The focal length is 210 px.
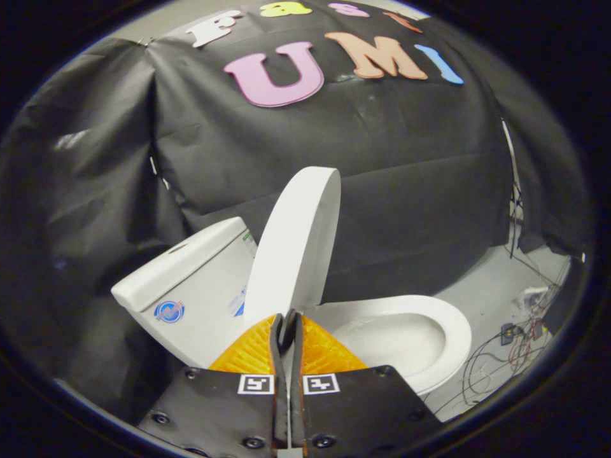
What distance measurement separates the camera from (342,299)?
764mm

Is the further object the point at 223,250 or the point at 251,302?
the point at 223,250

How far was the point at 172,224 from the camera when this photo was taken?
532 mm

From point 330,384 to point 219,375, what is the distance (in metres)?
0.045

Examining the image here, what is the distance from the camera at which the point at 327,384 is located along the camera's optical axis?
59 millimetres

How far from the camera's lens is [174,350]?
0.229 metres

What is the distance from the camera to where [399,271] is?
0.723 metres

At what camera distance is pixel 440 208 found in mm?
635

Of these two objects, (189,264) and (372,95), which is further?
(372,95)

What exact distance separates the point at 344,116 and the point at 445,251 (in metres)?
0.680

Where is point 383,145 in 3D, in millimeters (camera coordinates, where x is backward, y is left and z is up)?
(-572, -246, 300)

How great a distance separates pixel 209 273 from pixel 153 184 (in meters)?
0.439

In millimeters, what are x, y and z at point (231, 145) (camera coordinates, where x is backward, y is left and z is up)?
(-580, 228, 306)

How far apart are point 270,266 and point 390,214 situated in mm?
594

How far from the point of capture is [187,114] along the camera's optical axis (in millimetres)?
528

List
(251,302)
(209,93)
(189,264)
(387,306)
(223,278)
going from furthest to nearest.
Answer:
(209,93), (387,306), (223,278), (189,264), (251,302)

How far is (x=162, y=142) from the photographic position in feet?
1.756
